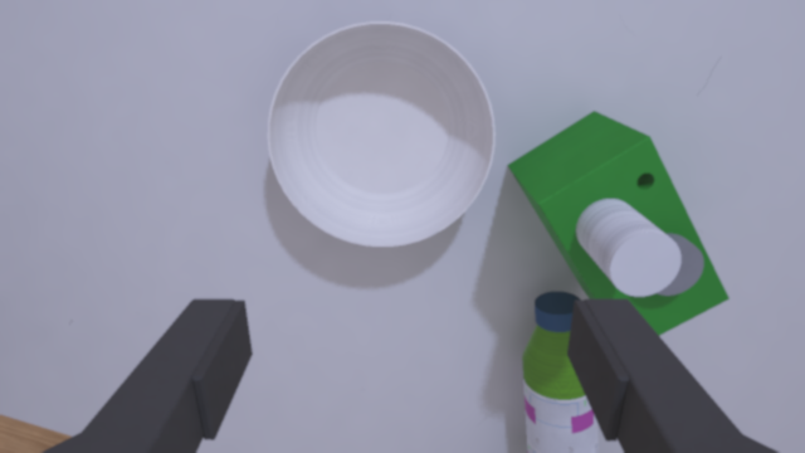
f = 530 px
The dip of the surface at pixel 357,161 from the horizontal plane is 0°.
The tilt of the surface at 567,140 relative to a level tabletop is 90°.
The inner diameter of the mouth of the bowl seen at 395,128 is 124 mm.
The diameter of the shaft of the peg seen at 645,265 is 31 mm.
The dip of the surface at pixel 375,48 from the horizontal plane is 42°.
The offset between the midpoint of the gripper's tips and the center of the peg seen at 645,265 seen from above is 117 mm.
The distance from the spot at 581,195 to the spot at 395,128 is 119 mm.
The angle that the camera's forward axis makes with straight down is 22°.
